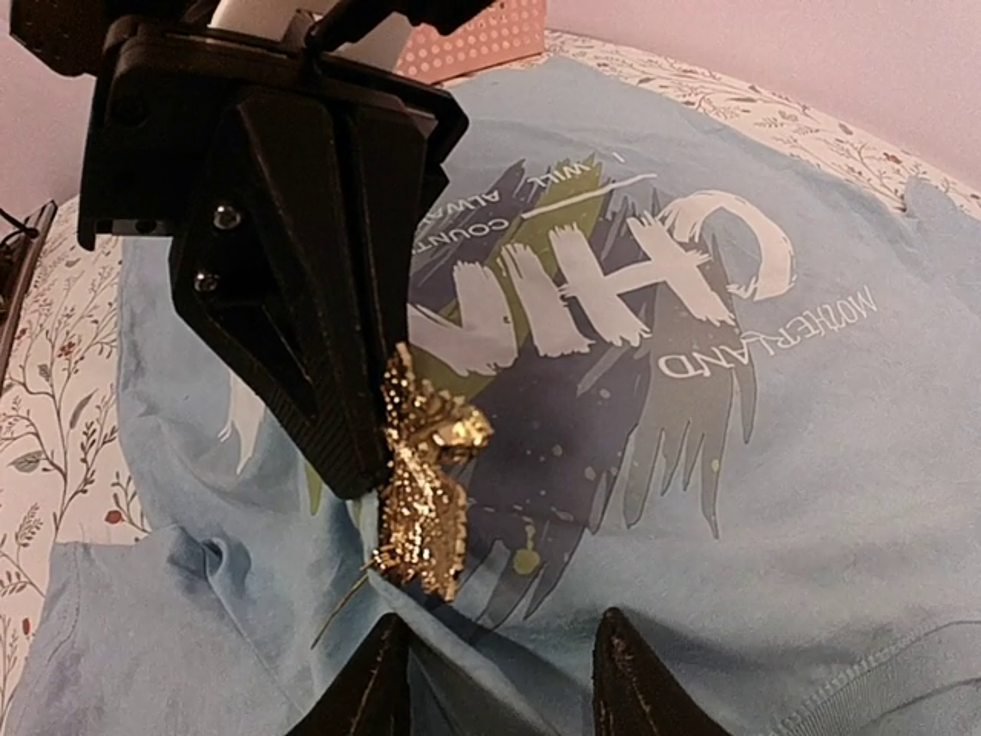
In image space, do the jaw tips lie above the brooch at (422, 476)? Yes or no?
no

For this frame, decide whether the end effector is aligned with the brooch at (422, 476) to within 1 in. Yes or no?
no

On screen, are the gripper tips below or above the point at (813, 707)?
above

